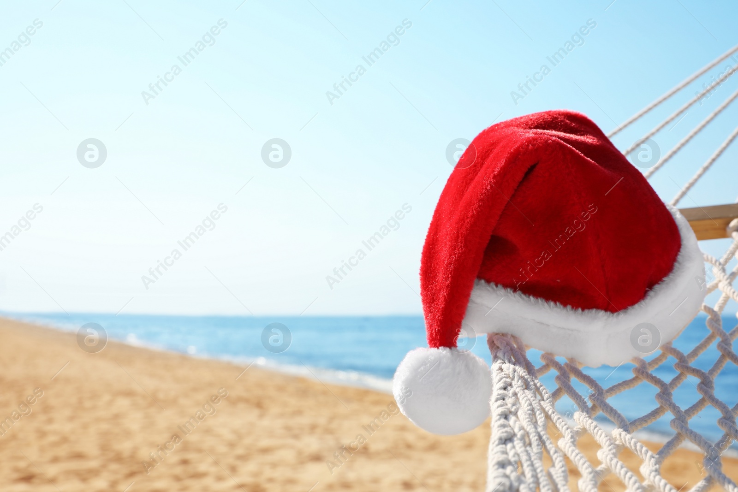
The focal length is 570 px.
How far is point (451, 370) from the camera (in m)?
0.549
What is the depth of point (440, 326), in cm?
55.8
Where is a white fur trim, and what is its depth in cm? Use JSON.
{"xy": [596, 324], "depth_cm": 55.6}
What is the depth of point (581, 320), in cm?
55.9
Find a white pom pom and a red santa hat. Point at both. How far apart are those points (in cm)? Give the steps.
White pom pom: at (443, 389), depth ≈ 54.9 cm
Red santa hat: at (544, 263), depth ≈ 56.1 cm
Offset across the image ≈ 15.7 cm
Depth offset = 56.1 - 54.9 = 1.2 cm
Straight-line distance = sqrt(offset across the image^2 + depth offset^2) = sqrt(15.7^2 + 1.2^2) = 15.7 cm
